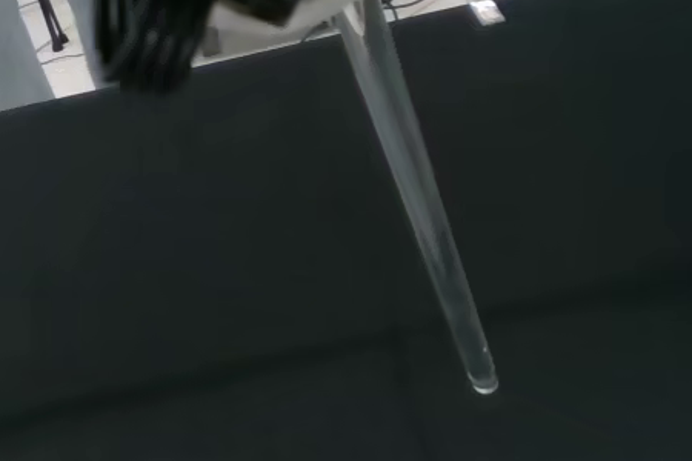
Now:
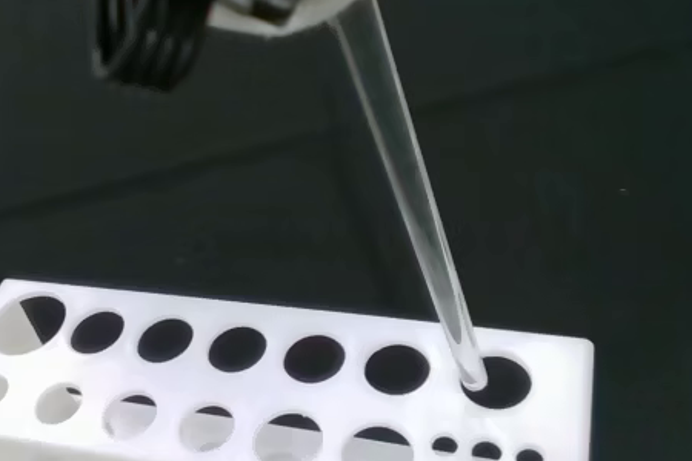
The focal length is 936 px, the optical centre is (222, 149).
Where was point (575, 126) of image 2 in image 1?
[669, 351]
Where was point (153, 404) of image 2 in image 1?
out of view
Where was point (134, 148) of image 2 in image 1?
[172, 340]
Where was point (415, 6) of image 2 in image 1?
[476, 184]
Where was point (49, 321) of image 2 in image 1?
out of view
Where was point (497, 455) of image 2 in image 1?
out of view
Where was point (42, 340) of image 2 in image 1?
out of view
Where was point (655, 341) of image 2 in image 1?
out of view
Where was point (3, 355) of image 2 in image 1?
out of view
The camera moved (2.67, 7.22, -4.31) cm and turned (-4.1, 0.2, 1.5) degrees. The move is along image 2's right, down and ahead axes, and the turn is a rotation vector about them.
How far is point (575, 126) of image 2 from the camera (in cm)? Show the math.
Same point in image 1: (669, 351)
Lens distortion: small
Corrected for the turn = (669, 351) rotated by (4.1, -0.2, -1.5) degrees = (664, 270)
Shift in y = 270 - 126 = 144 px
Pixels from centre = 270 - 149 = 121 px
Depth = (focal length * move down - pixels from centre * move ahead) / shift = (936 * 7.22 - 121 * (-4.31)) / 144 = (6757.92 - (-521.51)) / 144 = 7279.43 / 144 = 50.6 cm
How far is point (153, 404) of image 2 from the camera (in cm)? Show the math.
Same point in image 1: out of view, so can't triangulate
Depth by eye ≈ 33.8 cm
